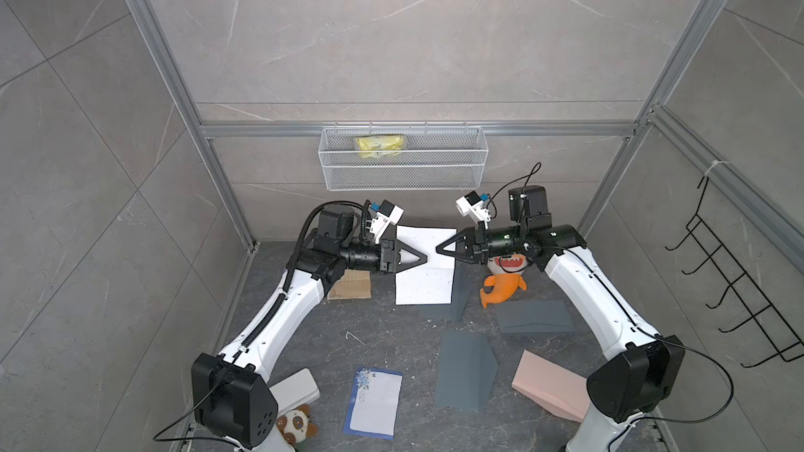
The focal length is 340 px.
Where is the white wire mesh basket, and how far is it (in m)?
(376, 158), 0.907 m
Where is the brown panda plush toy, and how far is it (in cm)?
(295, 426), 80.0 cm
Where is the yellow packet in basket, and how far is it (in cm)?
(385, 147), 85.5 cm
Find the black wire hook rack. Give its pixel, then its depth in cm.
(786, 346), 59.3 cm
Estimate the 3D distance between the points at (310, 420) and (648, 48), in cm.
119.3
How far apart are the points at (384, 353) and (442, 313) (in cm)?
21.5
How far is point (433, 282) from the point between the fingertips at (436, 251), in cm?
6.5
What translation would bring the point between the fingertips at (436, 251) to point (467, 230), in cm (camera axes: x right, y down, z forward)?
5.9, -4.1, -2.7
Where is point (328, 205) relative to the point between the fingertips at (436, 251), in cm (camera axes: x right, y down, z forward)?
-21.1, -8.3, -6.1
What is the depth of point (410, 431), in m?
0.828
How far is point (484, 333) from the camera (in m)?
0.994
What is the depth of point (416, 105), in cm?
90.0
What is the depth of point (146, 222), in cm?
77.0
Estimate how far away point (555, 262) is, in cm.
56.5
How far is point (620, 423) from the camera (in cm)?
51.1
